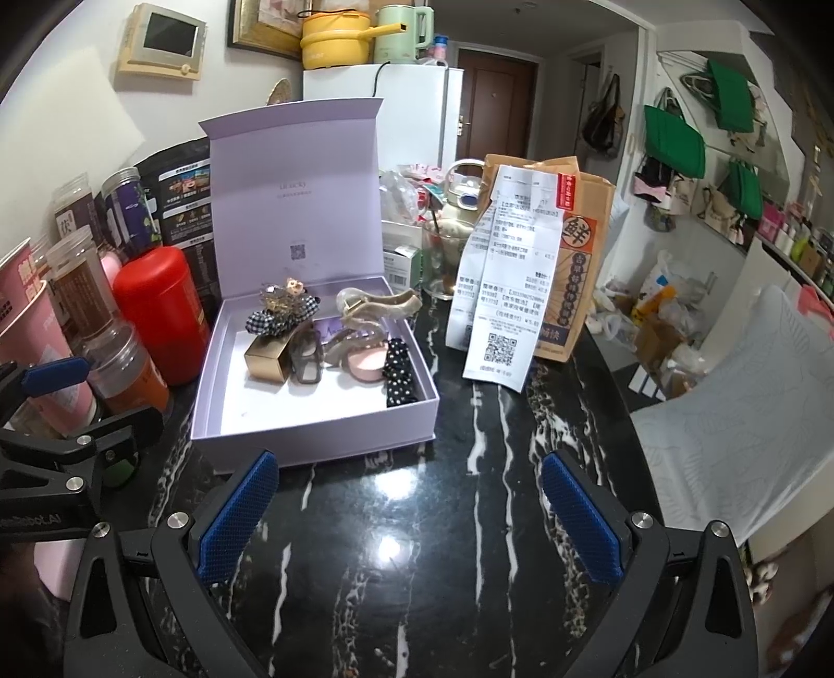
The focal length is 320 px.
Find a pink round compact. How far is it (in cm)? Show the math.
Pixel: (366, 363)
Edge pixels: (349, 371), (384, 361)
Size in the image = sqrt((384 - 349)**2 + (371 - 361)**2) = 36 px
Real size ~ 4.0 cm
Depth = focal length * real size / size in the image = 320 * 4.0 / 36 = 35.6 cm
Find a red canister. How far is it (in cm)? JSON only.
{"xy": [155, 290], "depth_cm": 24.8}
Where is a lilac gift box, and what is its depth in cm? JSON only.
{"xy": [293, 170], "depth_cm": 33.4}
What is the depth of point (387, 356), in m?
0.335
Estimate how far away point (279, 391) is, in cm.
33.1
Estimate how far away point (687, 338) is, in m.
1.255
